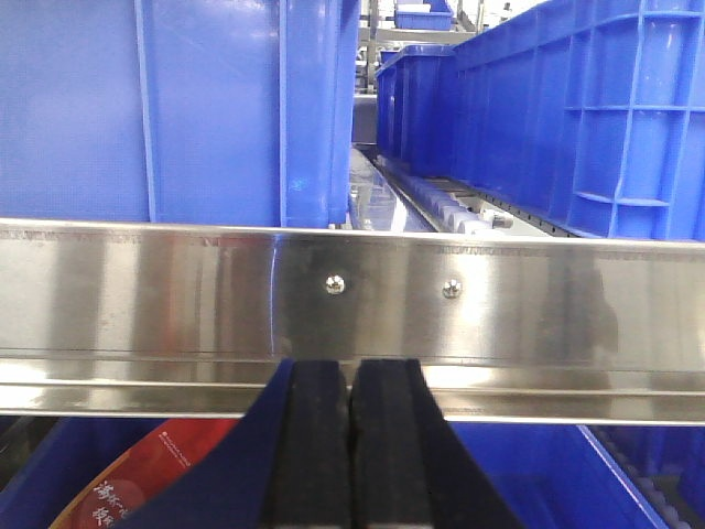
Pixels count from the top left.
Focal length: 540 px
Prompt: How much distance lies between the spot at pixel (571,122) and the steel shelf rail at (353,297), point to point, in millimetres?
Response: Approximately 210 millimetres.

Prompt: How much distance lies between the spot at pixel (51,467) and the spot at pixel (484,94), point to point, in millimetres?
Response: Approximately 680 millimetres.

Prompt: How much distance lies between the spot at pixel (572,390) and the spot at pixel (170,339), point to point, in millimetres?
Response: Approximately 199 millimetres.

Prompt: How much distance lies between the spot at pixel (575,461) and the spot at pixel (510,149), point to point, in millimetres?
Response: Approximately 590 millimetres.

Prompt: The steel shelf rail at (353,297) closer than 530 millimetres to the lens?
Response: Yes.

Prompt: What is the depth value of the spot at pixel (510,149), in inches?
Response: Approximately 18.9 inches.

